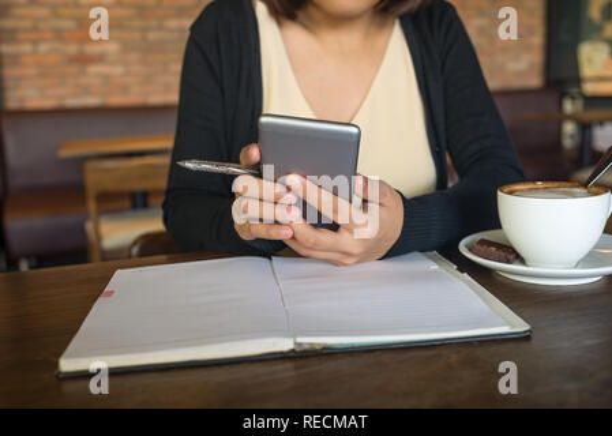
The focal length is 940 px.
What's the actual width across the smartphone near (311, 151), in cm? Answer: 9.1
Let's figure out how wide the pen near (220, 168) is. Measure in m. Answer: 0.009
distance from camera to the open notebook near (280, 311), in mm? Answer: 764
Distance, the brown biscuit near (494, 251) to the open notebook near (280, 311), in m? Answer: 0.225
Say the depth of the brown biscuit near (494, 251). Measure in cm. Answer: 86.9
